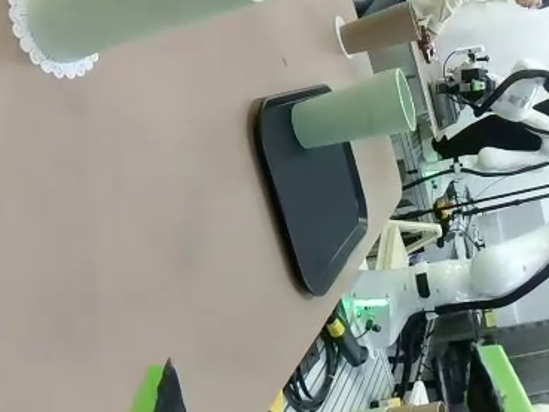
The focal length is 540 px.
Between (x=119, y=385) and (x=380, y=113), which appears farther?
(x=380, y=113)

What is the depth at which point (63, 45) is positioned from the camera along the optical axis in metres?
0.339

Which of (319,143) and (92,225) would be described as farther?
(319,143)

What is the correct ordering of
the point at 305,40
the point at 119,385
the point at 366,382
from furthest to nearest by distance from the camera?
the point at 366,382, the point at 305,40, the point at 119,385

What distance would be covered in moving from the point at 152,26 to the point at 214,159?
0.242 metres

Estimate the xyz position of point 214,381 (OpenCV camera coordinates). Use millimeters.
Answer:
(-55, 156, 464)

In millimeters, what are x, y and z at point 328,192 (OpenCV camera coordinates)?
(86, -21, 866)

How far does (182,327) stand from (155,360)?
4.7cm

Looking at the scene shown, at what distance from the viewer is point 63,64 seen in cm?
36.6

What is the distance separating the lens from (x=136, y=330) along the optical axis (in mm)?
386

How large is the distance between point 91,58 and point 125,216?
4.95 inches

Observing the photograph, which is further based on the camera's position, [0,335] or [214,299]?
[214,299]

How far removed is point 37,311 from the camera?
0.307 m

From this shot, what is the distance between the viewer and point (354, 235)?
923 millimetres

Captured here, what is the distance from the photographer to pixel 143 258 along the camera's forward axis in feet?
1.361

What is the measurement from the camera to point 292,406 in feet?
2.855

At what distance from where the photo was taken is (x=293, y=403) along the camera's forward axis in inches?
34.43

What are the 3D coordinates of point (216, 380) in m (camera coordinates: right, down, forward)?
(-0.054, 0.155, 0.465)

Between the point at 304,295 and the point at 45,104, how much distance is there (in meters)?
0.438

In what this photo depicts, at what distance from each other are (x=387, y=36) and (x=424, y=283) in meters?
0.508

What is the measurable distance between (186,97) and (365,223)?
1.767ft

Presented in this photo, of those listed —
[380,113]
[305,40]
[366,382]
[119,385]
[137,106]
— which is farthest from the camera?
[366,382]

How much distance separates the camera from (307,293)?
708 mm
